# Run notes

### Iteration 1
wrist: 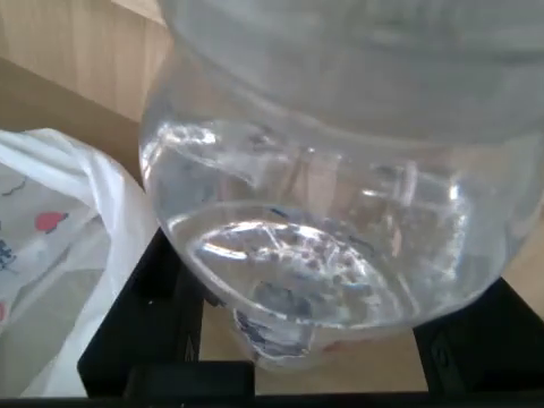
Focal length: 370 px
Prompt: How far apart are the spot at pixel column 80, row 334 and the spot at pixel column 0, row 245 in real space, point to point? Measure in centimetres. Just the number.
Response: 13.5


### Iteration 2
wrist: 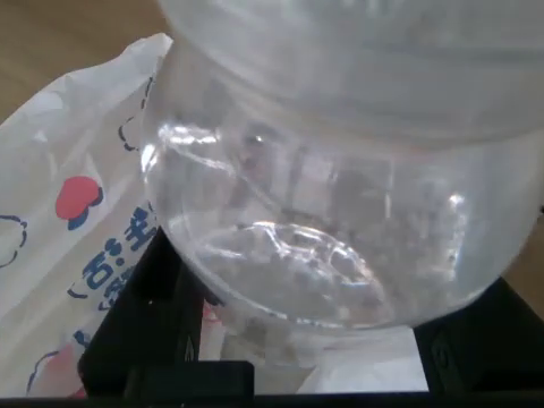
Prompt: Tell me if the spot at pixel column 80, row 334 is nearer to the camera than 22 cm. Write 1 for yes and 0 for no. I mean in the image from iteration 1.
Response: 0

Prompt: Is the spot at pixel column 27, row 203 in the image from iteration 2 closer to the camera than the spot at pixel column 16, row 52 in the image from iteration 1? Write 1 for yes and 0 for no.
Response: 1

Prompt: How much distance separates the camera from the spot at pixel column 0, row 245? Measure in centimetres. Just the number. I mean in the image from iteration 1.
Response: 33.7

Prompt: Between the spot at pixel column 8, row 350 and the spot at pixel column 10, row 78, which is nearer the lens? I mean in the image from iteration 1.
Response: spot at pixel column 8, row 350

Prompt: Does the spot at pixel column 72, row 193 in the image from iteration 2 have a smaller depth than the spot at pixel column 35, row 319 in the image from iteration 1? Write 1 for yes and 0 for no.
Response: 1

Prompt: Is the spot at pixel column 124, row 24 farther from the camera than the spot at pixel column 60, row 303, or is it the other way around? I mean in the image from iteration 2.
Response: spot at pixel column 124, row 24

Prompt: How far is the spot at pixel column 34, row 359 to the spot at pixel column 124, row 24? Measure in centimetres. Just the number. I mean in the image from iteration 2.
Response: 31.8

